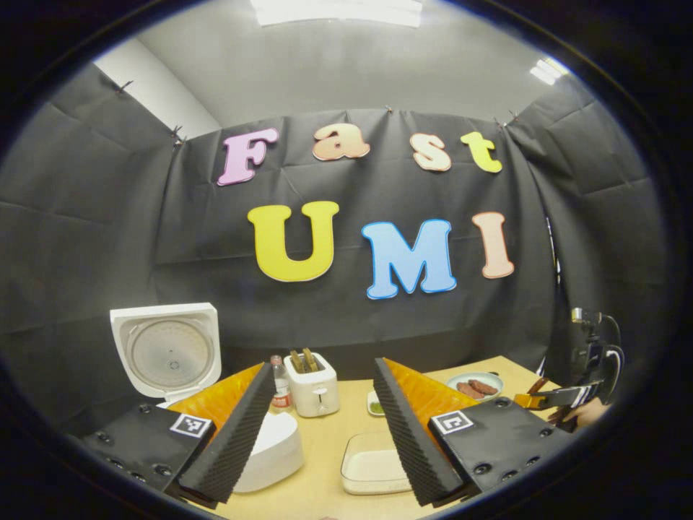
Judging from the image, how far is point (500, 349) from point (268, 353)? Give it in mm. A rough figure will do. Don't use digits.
One thousand seventy-eight millimetres
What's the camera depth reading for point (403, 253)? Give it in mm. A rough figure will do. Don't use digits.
Eight hundred ninety-four millimetres
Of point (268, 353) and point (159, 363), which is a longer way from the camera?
Point (268, 353)
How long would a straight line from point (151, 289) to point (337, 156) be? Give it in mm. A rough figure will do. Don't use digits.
One thousand one hundred sixty-nine millimetres
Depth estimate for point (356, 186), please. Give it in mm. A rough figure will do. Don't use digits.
Nine hundred forty-six millimetres
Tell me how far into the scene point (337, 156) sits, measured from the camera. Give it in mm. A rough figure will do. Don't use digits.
Nine hundred seventy-eight millimetres
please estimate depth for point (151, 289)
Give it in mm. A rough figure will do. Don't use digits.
Eight hundred twenty-two millimetres
